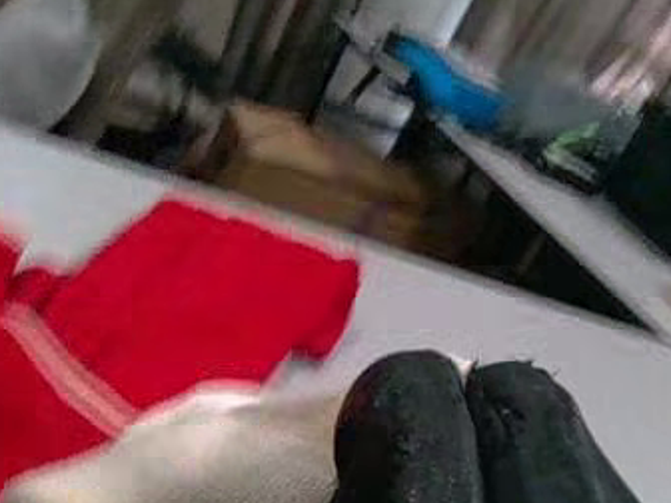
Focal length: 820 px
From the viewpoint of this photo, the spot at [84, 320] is 0.389 m away.
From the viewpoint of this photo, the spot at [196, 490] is 0.095 m away.
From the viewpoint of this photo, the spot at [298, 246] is 0.558 m away.
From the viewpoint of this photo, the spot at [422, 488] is 0.064 m away.
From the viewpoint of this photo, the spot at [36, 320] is 0.366 m away.
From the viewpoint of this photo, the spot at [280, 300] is 0.499 m away.
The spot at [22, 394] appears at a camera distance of 0.270 m.
